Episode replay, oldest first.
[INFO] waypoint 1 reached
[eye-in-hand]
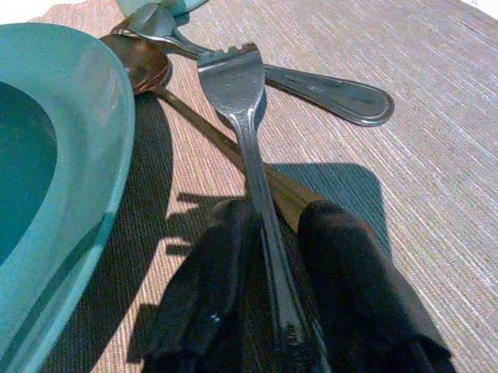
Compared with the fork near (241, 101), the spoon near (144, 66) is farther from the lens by 3.4 cm.
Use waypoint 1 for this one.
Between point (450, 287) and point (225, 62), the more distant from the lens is point (225, 62).
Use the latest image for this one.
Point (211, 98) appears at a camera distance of 13.3 cm.
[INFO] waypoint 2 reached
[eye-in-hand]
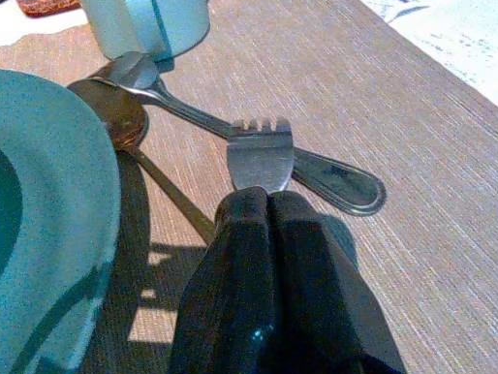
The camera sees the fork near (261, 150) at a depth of 15.5 cm.
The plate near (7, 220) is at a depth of 15.0 cm.
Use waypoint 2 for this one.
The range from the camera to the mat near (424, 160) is 17.1 cm.
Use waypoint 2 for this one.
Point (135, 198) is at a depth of 16.9 cm.
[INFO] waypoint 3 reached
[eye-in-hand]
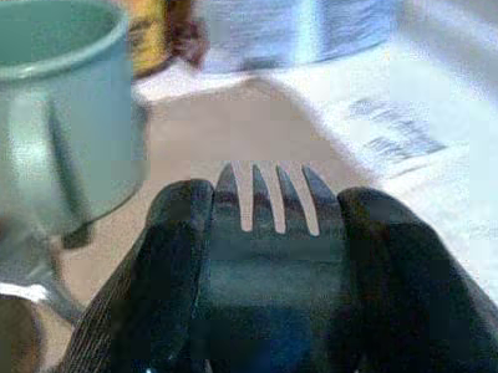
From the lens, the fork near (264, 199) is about 9.5 cm away.
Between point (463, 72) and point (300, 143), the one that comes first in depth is point (300, 143).
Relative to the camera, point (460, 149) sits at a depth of 26.4 cm.
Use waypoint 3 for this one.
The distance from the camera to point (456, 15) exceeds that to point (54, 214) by 13.9 cm.
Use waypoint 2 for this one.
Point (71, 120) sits 15.5 cm from the camera.
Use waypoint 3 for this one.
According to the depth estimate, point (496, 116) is 28.4 cm from the camera.
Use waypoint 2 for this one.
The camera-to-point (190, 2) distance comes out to 22.4 cm.
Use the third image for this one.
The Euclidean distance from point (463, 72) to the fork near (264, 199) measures 26.0 cm.
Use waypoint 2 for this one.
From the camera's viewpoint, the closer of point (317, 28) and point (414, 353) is point (414, 353).
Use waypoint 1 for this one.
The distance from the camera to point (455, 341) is 8.8 cm.
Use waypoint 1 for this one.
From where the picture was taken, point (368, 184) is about 11.8 cm away.
